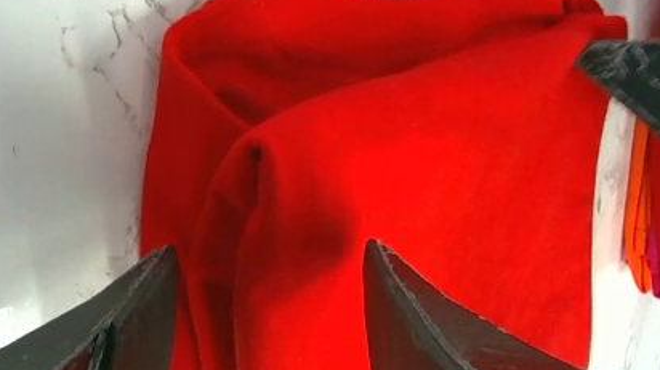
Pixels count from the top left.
Question: Is the red cloth at (332, 117) less than 70 mm away from the gripper tips or not?
Answer: Yes

